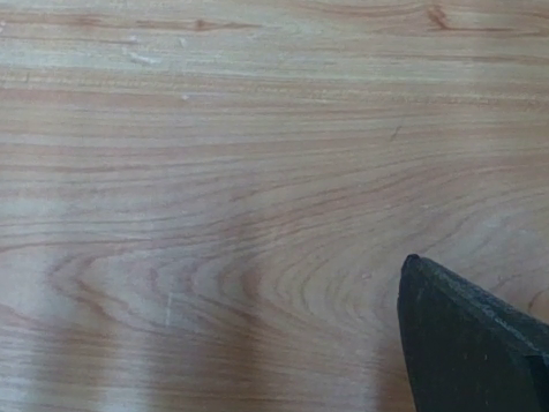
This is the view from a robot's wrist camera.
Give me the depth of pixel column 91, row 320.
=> 0.224 m
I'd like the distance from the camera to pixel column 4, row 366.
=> 0.220 m
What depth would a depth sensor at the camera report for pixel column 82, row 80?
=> 0.234 m
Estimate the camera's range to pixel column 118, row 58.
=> 0.236 m
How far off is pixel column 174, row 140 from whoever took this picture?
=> 0.234 m
